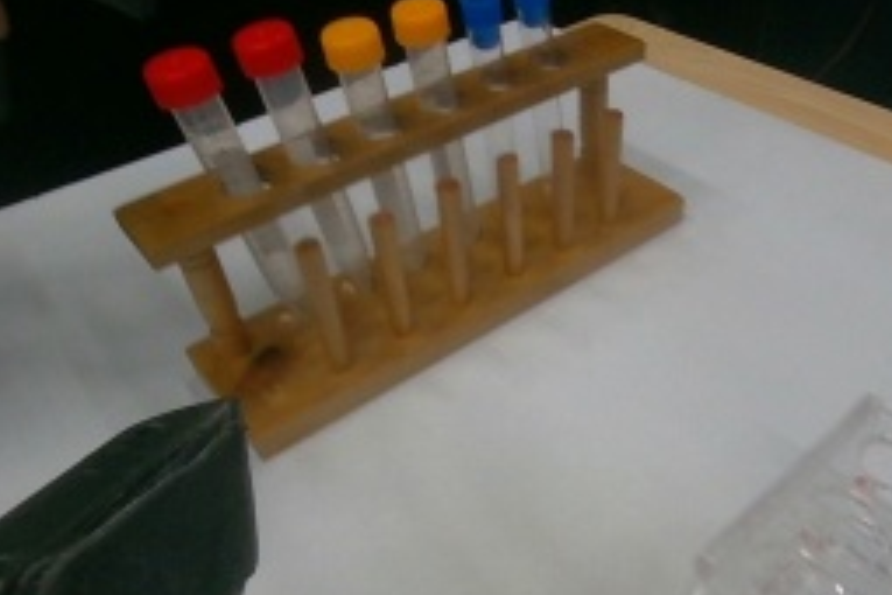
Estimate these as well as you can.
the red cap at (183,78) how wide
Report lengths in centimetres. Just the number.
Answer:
2.1
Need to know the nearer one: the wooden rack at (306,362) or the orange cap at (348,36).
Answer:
orange cap
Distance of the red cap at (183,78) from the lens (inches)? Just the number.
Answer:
9.4
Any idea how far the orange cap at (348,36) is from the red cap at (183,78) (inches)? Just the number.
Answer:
2.4
